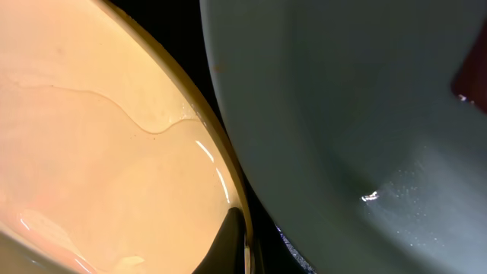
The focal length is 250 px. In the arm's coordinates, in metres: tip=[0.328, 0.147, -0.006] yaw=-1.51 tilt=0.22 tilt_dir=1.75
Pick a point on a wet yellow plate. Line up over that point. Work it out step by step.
Wet yellow plate: at (99, 129)
Where the gripper would land: (244, 214)
Error right in the picture: about -0.063 m
Error up in the picture: about 0.029 m
Picture right, in the arm's axes = (cos(yaw), sin(yaw)) = (cos(-1.51), sin(-1.51)) = (0.061, -0.998)
Picture up, in the arm's axes = (-sin(yaw), cos(yaw)) = (0.998, 0.061)
Move = error right * picture right + error up * picture up = -0.063 * (0.061, -0.998) + 0.029 * (0.998, 0.061) = (0.025, 0.065) m
Goal = tip + move = (0.328, 0.147) + (0.025, 0.065) = (0.353, 0.212) m
Distance to move = sqrt(0.025^2 + 0.065^2) = 0.070 m
Lined up before the move (within 0.02 m)? 0.070 >= 0.02, so no
